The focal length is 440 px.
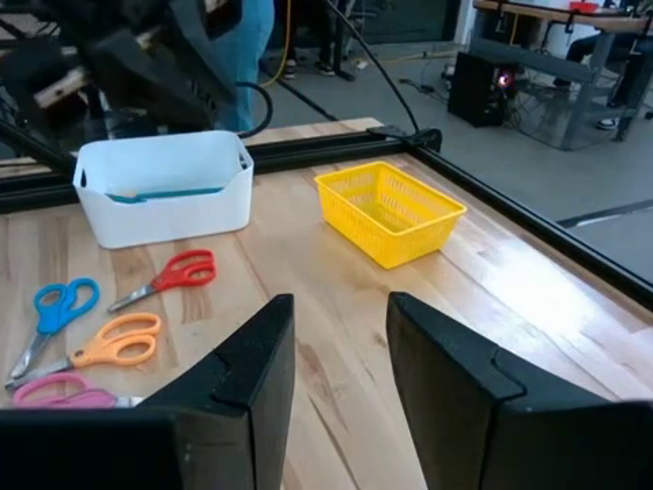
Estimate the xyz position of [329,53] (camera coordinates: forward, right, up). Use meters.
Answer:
(4.672, 0.032, 2.025)

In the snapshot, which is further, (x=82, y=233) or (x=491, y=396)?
(x=82, y=233)

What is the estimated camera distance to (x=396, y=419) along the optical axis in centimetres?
33.7

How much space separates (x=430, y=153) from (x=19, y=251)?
0.604 metres

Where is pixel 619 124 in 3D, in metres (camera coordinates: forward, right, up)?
(3.328, 2.162, 0.890)

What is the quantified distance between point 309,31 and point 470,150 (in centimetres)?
239.0

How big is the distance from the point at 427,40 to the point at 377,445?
580.6cm

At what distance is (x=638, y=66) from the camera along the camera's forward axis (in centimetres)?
313.0

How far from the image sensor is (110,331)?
0.389 meters

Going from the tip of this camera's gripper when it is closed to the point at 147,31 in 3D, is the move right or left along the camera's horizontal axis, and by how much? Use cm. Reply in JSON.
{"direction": "left", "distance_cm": 13.2}

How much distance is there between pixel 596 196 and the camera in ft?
8.361

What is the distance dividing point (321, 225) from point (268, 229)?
0.222 ft

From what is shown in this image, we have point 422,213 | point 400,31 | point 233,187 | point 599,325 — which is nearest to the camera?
point 599,325

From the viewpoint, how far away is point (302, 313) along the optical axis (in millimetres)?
428

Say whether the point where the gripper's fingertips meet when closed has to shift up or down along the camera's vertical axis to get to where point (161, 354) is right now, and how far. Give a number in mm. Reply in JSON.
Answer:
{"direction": "down", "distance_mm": 76}

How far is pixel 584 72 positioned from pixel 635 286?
3.001 m

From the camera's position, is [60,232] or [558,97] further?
[558,97]

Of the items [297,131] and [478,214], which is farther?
[297,131]

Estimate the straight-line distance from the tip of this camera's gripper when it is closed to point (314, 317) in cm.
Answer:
31.9

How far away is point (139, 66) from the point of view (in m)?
0.279

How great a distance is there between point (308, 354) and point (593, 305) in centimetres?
30.0

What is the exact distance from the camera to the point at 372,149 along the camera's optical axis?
74.9cm

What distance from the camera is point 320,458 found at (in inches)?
12.14

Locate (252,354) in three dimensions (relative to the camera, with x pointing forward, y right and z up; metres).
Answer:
(0.074, -0.012, -0.018)

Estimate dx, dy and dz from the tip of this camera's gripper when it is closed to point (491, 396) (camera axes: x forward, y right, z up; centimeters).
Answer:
(-4.5, 1.8, -0.4)

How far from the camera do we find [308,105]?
356.3 centimetres

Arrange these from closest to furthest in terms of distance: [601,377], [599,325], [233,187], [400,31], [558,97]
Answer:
1. [601,377]
2. [599,325]
3. [233,187]
4. [558,97]
5. [400,31]
